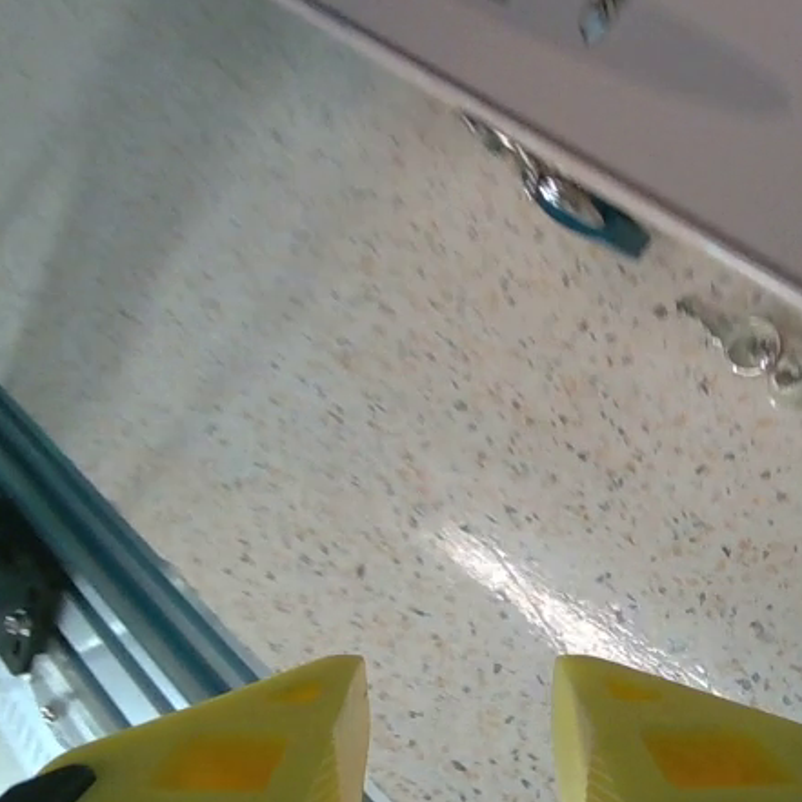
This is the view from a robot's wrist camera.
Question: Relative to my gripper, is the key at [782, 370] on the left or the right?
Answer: right

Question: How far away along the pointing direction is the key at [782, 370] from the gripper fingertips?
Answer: about 100mm

